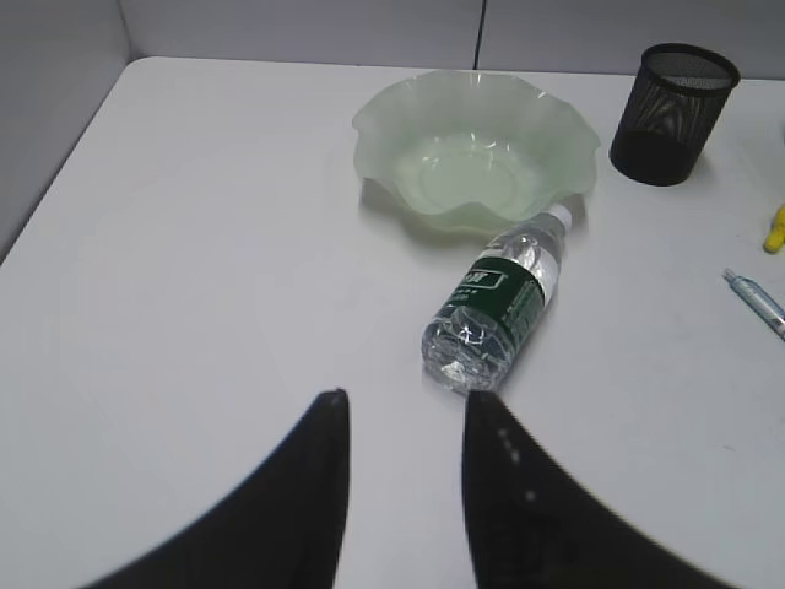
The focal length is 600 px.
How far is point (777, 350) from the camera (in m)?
0.45
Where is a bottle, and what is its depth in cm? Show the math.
Pixel: (472, 340)
Edges: (466, 273), (538, 316)
Size in the image = sqrt((538 - 466)**2 + (316 - 273)**2) = 84 px
Actual size ~ 5.7 cm
Depth = focal length * actual size / size in the image = 600 * 5.7 / 84 = 40.7 cm
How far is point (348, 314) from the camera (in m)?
0.45
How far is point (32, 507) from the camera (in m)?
0.35
